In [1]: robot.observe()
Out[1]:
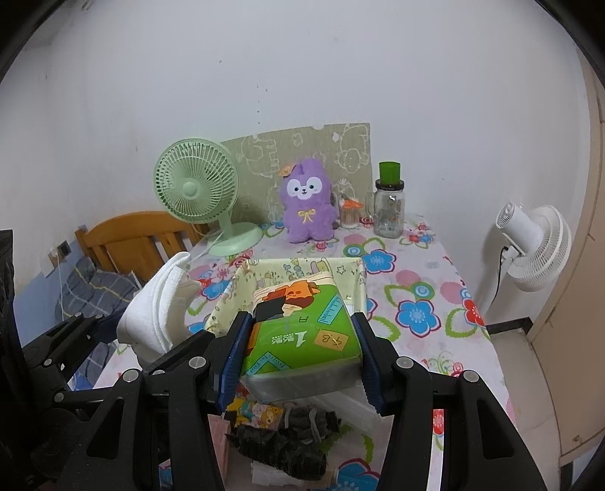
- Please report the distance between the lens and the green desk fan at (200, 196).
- 475 millimetres
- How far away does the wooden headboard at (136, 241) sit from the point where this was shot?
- 833 millimetres
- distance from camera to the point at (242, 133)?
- 592 millimetres
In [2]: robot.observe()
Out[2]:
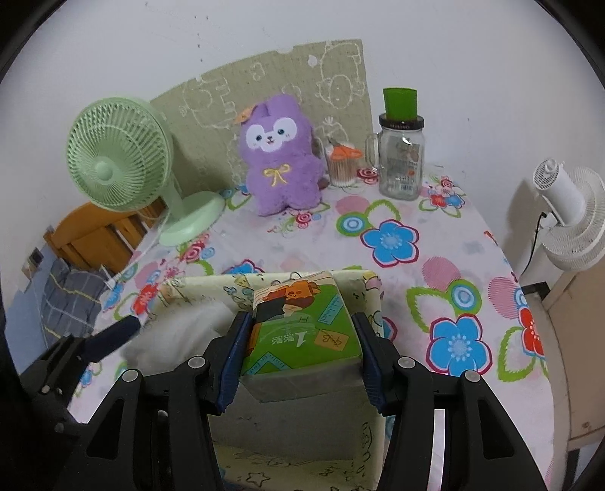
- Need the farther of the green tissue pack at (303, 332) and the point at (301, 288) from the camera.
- The point at (301, 288)
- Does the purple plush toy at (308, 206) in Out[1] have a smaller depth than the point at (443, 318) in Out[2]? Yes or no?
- No
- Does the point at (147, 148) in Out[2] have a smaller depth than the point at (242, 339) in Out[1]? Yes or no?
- No
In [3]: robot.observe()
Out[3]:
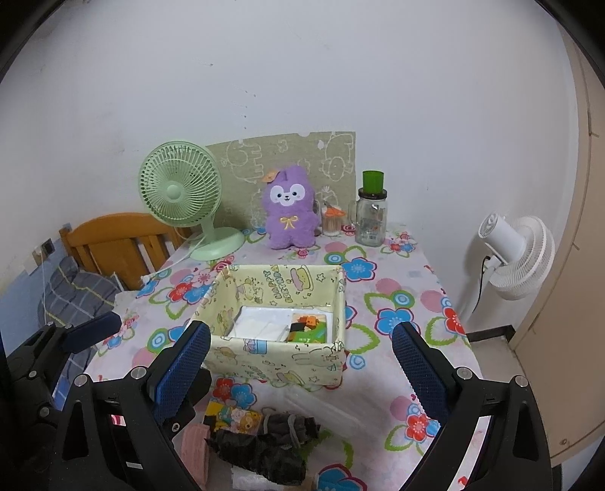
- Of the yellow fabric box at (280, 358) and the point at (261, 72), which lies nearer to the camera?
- The yellow fabric box at (280, 358)
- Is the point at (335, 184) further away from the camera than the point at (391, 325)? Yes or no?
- Yes
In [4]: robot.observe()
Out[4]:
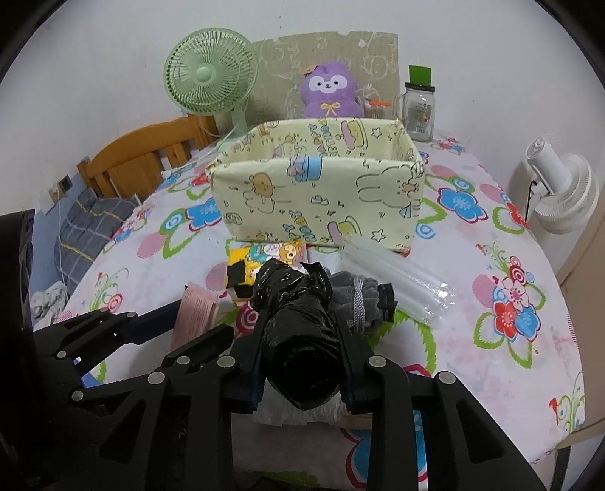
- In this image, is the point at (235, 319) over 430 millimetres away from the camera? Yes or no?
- No
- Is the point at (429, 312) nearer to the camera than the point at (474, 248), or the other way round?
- The point at (429, 312)
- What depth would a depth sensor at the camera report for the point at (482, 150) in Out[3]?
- 509 millimetres
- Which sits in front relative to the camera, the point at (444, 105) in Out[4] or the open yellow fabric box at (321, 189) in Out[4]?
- The open yellow fabric box at (321, 189) in Out[4]
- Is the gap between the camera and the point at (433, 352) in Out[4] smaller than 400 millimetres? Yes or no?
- Yes
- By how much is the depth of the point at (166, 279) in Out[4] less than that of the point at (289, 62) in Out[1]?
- 215 millimetres
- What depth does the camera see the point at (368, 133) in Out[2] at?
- 412 millimetres
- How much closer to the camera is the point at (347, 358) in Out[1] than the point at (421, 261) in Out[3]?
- 417 millimetres
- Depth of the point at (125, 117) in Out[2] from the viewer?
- 208 millimetres
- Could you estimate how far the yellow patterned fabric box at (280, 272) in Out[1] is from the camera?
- 379 millimetres
